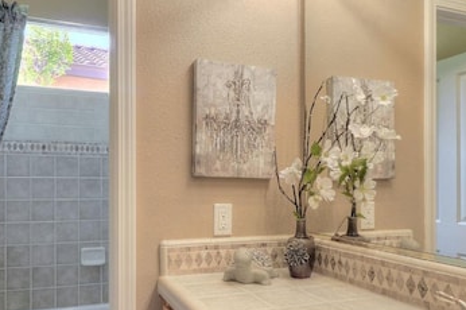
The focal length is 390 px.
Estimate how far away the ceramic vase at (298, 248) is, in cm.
133.4
